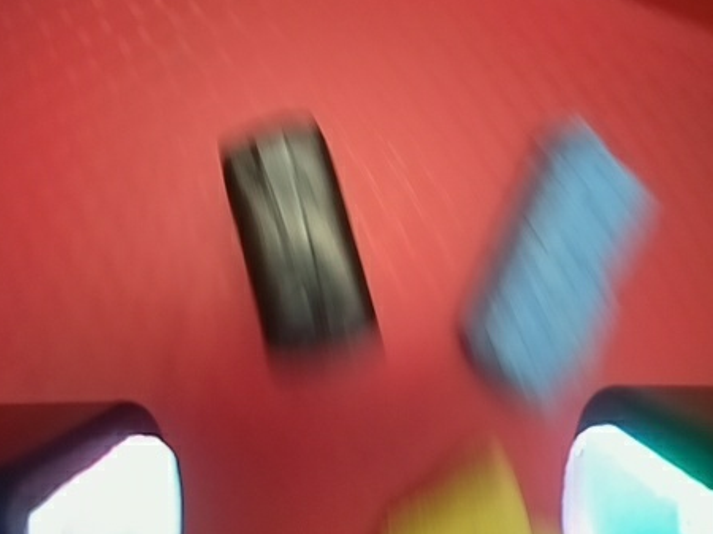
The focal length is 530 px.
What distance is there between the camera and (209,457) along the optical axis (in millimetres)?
146

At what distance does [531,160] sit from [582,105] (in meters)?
0.028

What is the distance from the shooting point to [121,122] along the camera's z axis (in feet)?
0.484

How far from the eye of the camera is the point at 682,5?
0.178 meters

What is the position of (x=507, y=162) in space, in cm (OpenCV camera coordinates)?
(4.8, -3.3, 16.5)

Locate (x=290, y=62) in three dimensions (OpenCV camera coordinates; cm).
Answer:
(-2.0, -6.2, 15.6)

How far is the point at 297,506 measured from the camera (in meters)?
0.149

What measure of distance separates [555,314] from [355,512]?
0.266ft

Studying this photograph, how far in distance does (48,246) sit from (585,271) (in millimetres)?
154

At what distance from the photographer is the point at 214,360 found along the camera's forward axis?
148 mm

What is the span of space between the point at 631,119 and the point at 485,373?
0.100m

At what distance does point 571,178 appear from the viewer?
15.3cm

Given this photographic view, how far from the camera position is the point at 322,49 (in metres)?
0.158

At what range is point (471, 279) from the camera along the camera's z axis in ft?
0.528

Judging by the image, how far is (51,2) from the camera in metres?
0.146

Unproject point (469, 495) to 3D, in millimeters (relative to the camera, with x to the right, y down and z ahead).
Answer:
(33, 66, 151)

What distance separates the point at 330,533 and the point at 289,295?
0.256 feet

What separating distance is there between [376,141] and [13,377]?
123 millimetres
